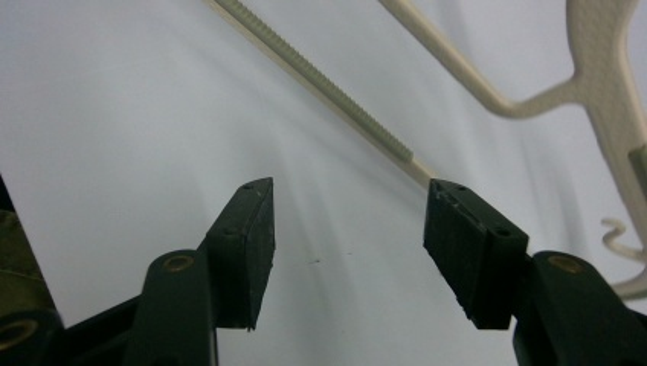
| farther object (point <562, 118> | point <96, 112>) | point <562, 118> |
| camera depth of point <360, 116> (inches) | 7 |
| the ribbed bar seen at <321, 84> depth value (inches) | 7 |
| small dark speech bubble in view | 0 |
